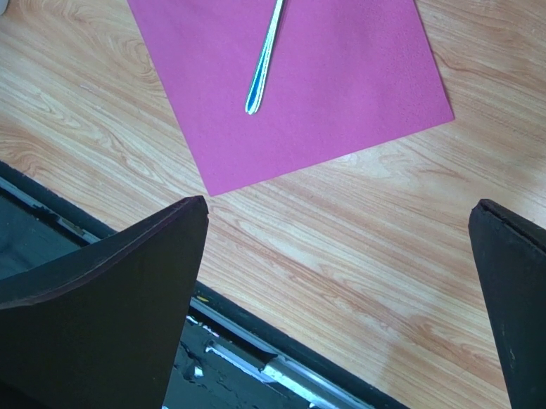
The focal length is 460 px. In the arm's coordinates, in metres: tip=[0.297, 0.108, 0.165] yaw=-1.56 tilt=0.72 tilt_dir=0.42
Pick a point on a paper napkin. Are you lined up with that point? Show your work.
Paper napkin: at (347, 61)
Spot straight below the gripper: (417, 128)
Error right in the image ≈ -0.046 m
Error up in the image ≈ 0.042 m
Image right, in the arm's axes = (cos(yaw), sin(yaw)) = (cos(-1.56), sin(-1.56)) = (0.011, -1.000)
Image up, in the arm's axes = (-sin(yaw), cos(yaw)) = (1.000, 0.011)
Move = error right × image right + error up × image up = -0.046 × (0.011, -1.000) + 0.042 × (1.000, 0.011) = (0.041, 0.046) m
Target = tip + move = (0.297, 0.108) + (0.041, 0.046) = (0.338, 0.154) m
Distance to move = √(0.041² + 0.046²) = 0.062 m
Lined up (within 0.02 m)? 0.062 ≥ 0.02, so no
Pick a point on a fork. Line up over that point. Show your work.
Fork: at (276, 8)
Spot straight below the gripper: (417, 128)
Error right in the image ≈ -0.094 m
Error up in the image ≈ 0.077 m
Image right, in the arm's axes = (cos(yaw), sin(yaw)) = (cos(-1.56), sin(-1.56)) = (0.011, -1.000)
Image up, in the arm's axes = (-sin(yaw), cos(yaw)) = (1.000, 0.011)
Move = error right × image right + error up × image up = -0.094 × (0.011, -1.000) + 0.077 × (1.000, 0.011) = (0.076, 0.095) m
Target = tip + move = (0.297, 0.108) + (0.076, 0.095) = (0.373, 0.203) m
Distance to move = √(0.076² + 0.095²) = 0.122 m
Lined up already (within 0.02 m)? 0.122 ≥ 0.02, so no
